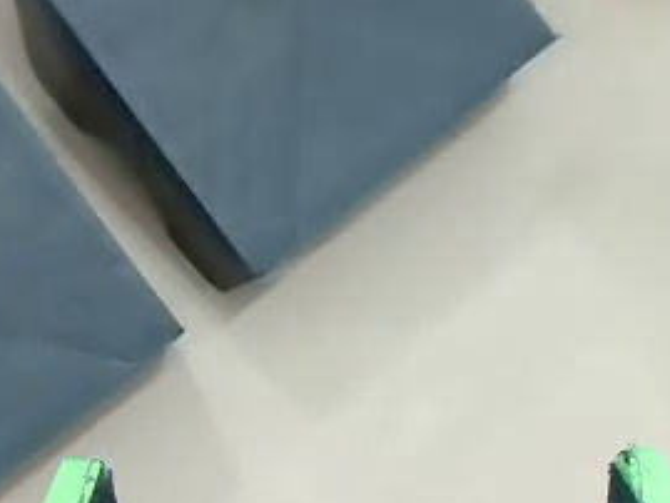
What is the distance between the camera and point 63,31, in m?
0.390 meters
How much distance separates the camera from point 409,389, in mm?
456 millimeters
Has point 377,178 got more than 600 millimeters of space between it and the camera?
No
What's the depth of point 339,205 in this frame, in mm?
418 millimeters
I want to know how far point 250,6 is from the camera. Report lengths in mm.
414 millimeters
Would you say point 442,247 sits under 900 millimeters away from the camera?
Yes
